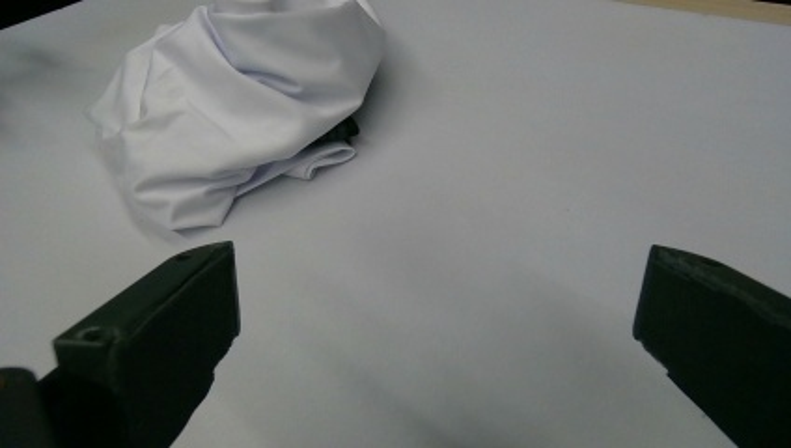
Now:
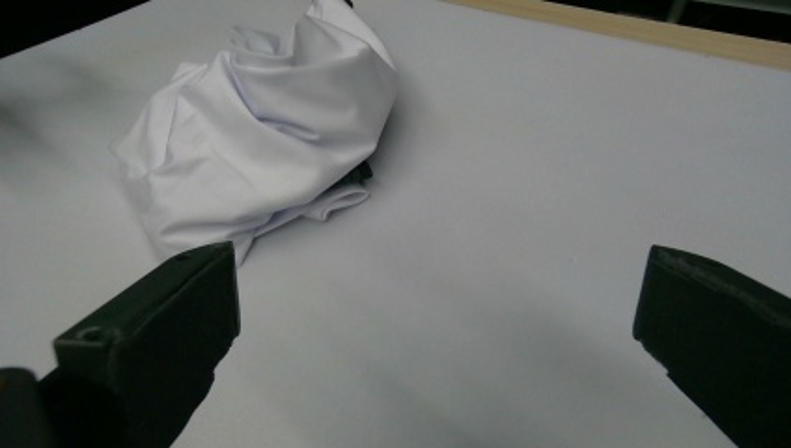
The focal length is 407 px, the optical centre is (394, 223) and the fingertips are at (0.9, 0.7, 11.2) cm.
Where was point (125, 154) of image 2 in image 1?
[100, 114]
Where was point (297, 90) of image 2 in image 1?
[278, 38]
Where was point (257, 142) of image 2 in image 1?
[237, 95]
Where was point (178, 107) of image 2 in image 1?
[153, 61]
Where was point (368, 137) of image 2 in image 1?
[354, 91]
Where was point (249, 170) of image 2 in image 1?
[228, 123]
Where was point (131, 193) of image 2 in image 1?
[106, 154]
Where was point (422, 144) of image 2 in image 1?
[411, 104]
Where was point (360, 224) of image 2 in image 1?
[347, 184]
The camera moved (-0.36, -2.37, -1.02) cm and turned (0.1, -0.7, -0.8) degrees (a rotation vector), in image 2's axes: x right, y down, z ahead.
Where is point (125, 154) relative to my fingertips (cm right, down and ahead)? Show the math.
Same point in image 1: (100, 114)
Lens distortion: small
Without the rotation = (100, 114) rotated by (-0.1, 0.7, 0.8) degrees = (109, 112)
Shift in y = 112 - 154 = -42 px
Pixels from centre = 112 - 223 = -111 px
Depth = (focal length × move down - pixels from centre × move ahead) / shift = (407 × (-2.37) - (-111) × (-1.02)) / (-42) = (-964.59 - 113.22) / (-42) = -1077.81 / (-42) = 25.7 cm
Right of the camera ≈ -17.2 cm
Down from the camera ≈ -4.4 cm
Offset = (right, down, depth) - fingertips = (-17.2, -4.4, 25.7) - (0.9, 0.7, 11.2) = (-18.1, -5.1, 14.5) cm
Between the fingers? no
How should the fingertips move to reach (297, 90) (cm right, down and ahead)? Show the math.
Same point in image 1: (278, 38)
Lens distortion: small
Without the rotation = (278, 38) rotated by (-0.1, 0.7, 0.8) degrees = (286, 38)
Shift in y = 38 - 90 = -52 px
Pixels from centre = 38 - 223 = -185 px
Depth = (focal length × move down - pixels from centre × move ahead) / shift = (407 × (-2.37) - (-185) × (-1.02)) / (-52) = (-964.59 - 188.7) / (-52) = -1153.29 / (-52) = 22.2 cm
Right of the camera = (x - centre x) × depth / focal length = (297 - 394) × 22.2 / 407 = -5.3 cm
Down from the camera = (y - centre y) × depth / focal length = (90 - 223) × 22.2 / 407 = -7.3 cm
Offset = (right, down, depth) - fingertips = (-5.3, -7.3, 22.2) - (0.9, 0.7, 11.2) = (-6.2, -8.0, 11.0) cm
Between the fingers? no
